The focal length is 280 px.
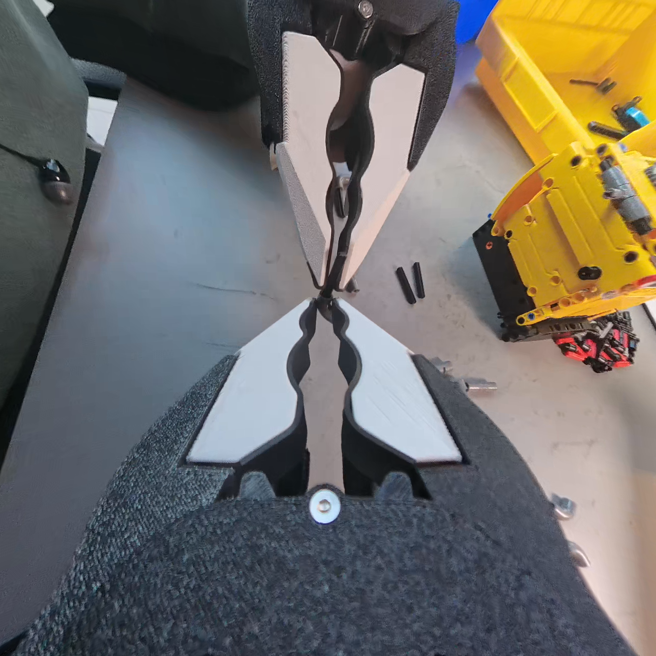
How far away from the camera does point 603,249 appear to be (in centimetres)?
15.1

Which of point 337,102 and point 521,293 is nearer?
point 337,102

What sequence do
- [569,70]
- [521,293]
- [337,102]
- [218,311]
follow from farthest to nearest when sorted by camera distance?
[569,70] > [521,293] > [218,311] > [337,102]

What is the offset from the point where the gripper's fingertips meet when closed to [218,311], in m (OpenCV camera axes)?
(-0.068, 0.004, 0.020)

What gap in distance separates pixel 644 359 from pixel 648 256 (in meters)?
0.189

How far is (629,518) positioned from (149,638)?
299 millimetres

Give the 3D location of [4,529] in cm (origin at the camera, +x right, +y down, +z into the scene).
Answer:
(-13.7, 8.5, 11.7)

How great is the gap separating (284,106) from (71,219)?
0.482 feet

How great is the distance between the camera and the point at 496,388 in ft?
0.651

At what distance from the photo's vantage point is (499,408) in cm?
19.9

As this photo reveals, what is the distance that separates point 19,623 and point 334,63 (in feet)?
0.852

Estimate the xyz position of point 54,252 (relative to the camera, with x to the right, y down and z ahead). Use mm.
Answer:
(-149, -41, 150)

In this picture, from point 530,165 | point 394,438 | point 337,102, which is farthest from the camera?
point 530,165

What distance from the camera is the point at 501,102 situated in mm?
325

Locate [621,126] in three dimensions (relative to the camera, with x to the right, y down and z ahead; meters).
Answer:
(0.429, -0.294, 0.402)

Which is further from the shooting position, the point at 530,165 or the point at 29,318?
the point at 530,165

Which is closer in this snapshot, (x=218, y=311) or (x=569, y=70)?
(x=218, y=311)

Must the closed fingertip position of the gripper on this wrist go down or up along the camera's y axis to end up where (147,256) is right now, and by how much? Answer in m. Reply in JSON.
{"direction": "up", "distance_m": 0.030}

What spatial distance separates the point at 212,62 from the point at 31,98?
13.3cm

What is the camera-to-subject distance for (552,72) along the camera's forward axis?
399mm

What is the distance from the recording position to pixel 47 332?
14.5 cm

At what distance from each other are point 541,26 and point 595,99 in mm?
163

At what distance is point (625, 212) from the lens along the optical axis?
0.464 feet

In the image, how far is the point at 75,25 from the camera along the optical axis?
0.209 metres

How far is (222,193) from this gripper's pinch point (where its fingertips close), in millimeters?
126

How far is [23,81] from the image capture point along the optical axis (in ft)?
0.459

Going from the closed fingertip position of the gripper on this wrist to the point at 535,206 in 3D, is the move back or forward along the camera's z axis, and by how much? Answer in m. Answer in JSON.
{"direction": "forward", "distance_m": 0.037}
